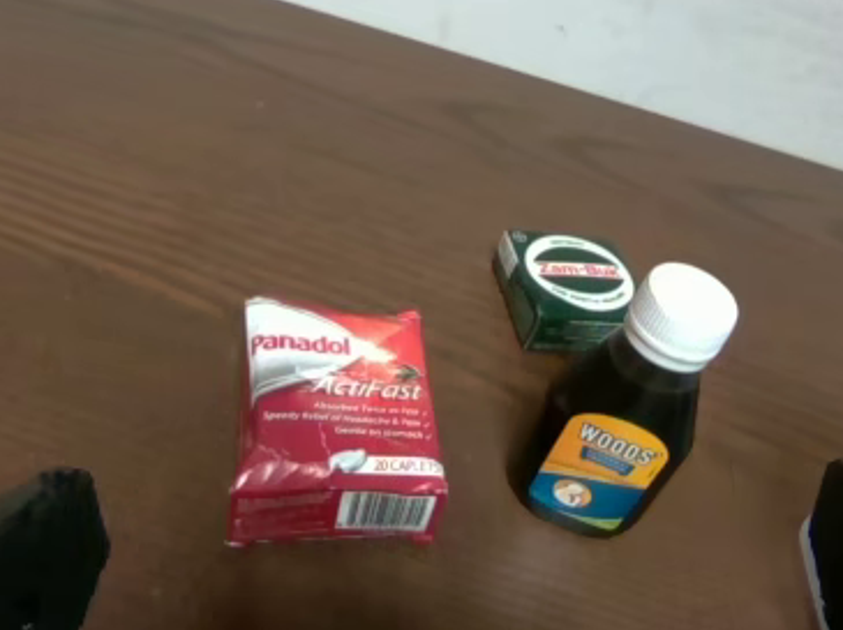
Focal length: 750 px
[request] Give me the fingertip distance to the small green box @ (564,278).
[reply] 27.2 cm
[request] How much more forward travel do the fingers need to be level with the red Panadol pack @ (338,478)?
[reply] 10.9 cm
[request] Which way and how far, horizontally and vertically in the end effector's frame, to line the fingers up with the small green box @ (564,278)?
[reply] right by 6.0 cm, then down by 10.4 cm
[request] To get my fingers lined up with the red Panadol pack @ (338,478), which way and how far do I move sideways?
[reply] left by 3.2 cm
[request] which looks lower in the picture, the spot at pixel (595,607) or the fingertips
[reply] the spot at pixel (595,607)
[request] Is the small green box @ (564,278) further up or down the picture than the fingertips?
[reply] up
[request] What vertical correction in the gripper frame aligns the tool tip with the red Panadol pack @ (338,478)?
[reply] down by 10.2 cm
